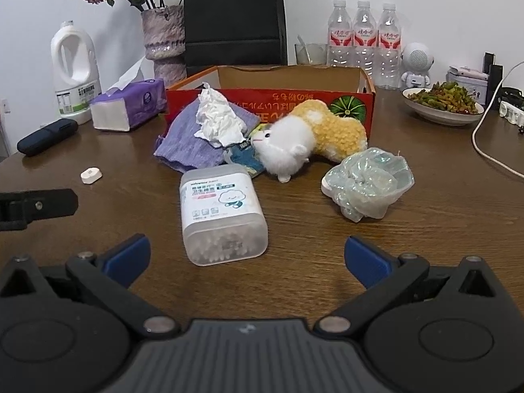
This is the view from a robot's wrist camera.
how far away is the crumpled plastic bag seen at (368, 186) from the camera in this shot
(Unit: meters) About 0.240 m
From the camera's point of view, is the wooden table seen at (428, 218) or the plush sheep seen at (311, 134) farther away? The plush sheep
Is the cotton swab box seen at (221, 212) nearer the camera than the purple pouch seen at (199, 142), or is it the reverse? The cotton swab box
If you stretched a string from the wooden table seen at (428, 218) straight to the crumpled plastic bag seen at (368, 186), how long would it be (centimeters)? About 8.2 cm
